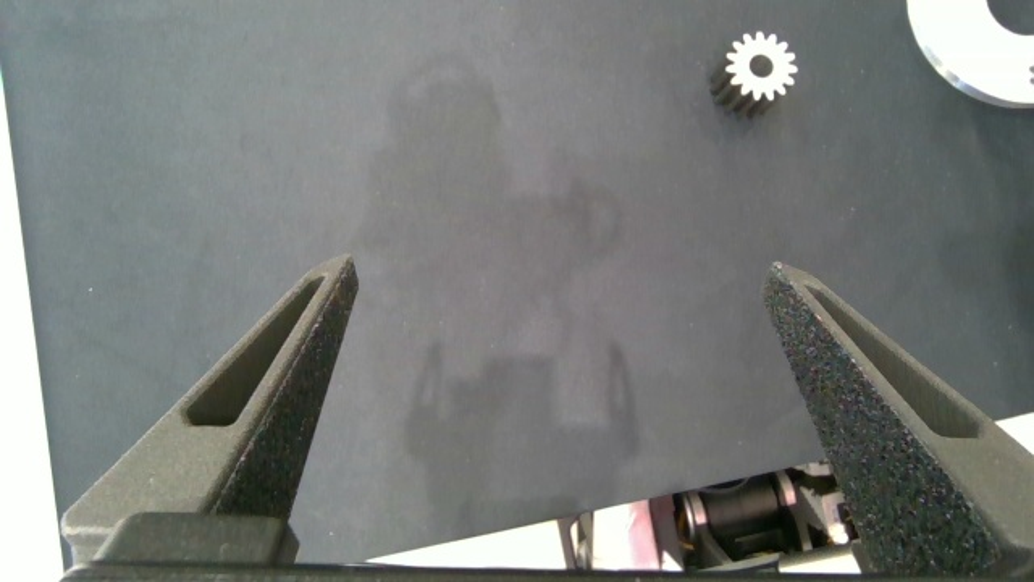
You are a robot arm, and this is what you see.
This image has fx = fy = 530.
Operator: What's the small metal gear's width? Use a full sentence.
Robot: The real width of the small metal gear is roughly 4.0 centimetres.
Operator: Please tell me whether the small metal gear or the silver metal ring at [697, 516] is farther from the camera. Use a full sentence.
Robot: Between the small metal gear and the silver metal ring at [697, 516], the greater distance from the camera belongs to the silver metal ring.
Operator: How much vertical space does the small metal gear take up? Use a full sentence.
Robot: The small metal gear stands 2.6 centimetres high.
